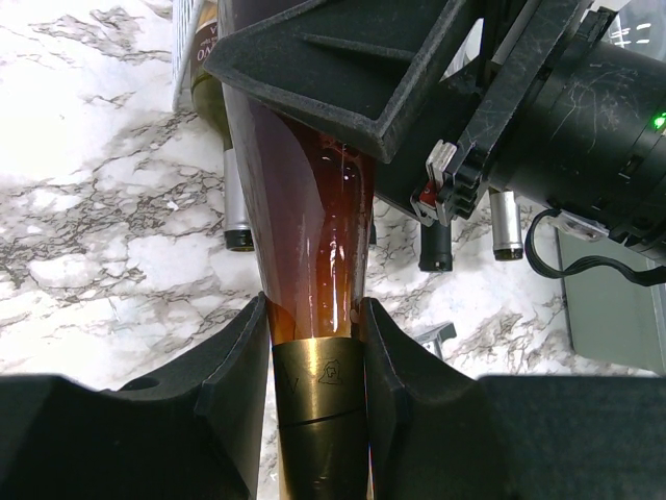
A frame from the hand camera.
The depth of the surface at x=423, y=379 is 8 cm.
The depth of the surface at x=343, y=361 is 13 cm.
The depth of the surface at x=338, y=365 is 13 cm.
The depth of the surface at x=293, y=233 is 13 cm.
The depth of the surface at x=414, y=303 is 41 cm.
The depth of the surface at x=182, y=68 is 27 cm.
